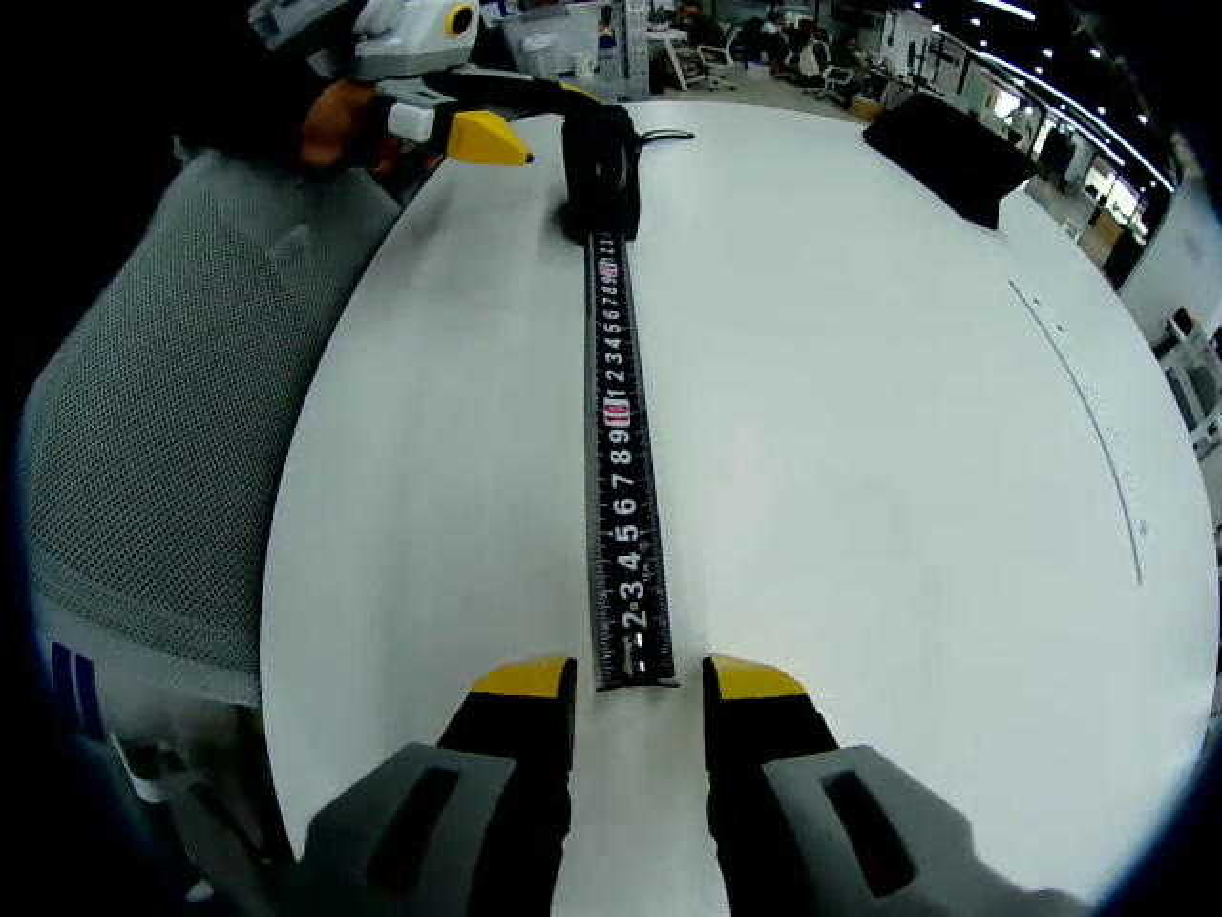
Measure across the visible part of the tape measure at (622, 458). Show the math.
Real span ≈ 2.3 cm
Opposite edges: (588, 462), (649, 456)
Span in pixels = √((649 - 588)² + (462 - 456)²) = 61 px
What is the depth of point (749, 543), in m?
0.146
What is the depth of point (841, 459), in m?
0.158
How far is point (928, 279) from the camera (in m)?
0.211
